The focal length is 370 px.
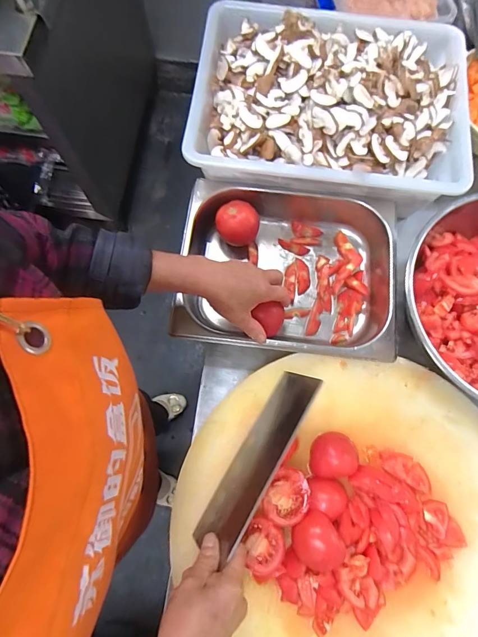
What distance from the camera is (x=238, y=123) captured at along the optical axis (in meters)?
0.564

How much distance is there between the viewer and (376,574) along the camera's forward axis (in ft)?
1.373

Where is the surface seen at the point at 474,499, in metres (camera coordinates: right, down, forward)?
(0.299, 0.229, 0.470)

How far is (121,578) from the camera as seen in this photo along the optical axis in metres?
1.129

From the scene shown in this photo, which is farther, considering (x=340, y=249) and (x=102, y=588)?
(x=340, y=249)

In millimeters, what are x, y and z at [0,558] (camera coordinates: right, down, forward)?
(-121, 121, 187)

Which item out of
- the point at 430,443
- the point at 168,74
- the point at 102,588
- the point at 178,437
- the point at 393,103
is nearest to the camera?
the point at 102,588

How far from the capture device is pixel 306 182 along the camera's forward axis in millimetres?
593

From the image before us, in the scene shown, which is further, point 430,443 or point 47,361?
point 430,443

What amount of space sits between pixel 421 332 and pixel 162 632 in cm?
42.9

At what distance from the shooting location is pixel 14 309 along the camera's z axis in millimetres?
233

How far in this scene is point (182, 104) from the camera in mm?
1723

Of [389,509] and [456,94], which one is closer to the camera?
[389,509]

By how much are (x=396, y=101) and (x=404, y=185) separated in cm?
13.5

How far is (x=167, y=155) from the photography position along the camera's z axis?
1650 millimetres

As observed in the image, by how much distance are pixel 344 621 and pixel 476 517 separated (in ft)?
0.676

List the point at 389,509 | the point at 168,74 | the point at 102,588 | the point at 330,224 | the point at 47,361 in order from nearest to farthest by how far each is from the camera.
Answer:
the point at 47,361 → the point at 102,588 → the point at 389,509 → the point at 330,224 → the point at 168,74

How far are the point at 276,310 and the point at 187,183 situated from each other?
51.88 inches

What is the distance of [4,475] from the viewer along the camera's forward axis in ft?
0.661

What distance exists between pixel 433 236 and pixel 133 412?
0.504 meters

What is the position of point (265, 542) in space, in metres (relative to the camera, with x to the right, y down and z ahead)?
(0.031, 0.258, 0.427)

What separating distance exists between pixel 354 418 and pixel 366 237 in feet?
1.020

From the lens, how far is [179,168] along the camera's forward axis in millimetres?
1665
